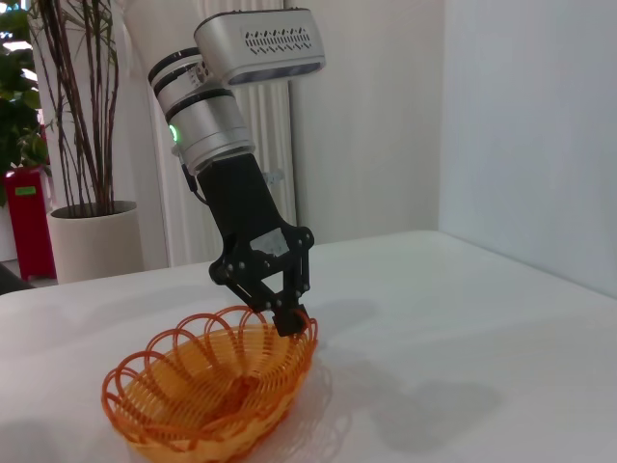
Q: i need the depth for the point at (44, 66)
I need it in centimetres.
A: around 208.2 cm
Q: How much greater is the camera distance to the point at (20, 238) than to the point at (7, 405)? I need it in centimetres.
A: around 205.3 cm
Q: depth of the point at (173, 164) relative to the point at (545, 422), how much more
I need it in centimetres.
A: around 121.0 cm
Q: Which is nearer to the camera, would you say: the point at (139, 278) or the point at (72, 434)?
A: the point at (72, 434)
